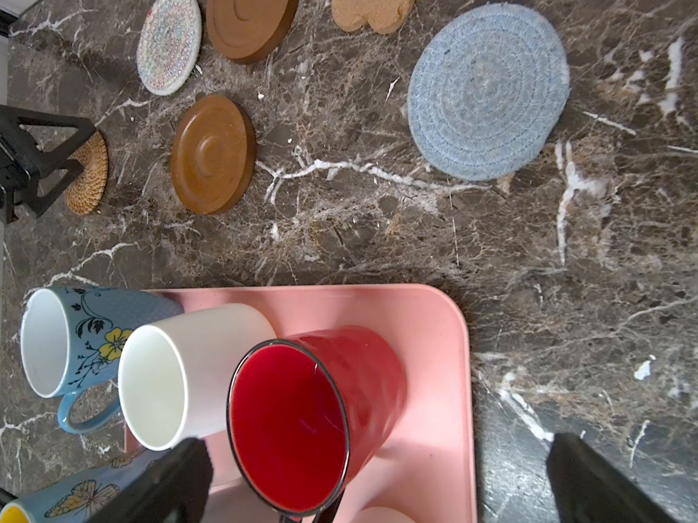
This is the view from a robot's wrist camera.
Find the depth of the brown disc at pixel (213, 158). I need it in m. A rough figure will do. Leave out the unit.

0.35

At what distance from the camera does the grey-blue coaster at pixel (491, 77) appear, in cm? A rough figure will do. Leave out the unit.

23

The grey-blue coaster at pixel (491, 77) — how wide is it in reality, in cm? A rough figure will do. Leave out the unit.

10

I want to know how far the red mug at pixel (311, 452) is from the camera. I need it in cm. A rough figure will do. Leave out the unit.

23

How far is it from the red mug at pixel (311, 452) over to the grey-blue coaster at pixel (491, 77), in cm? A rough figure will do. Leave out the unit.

26

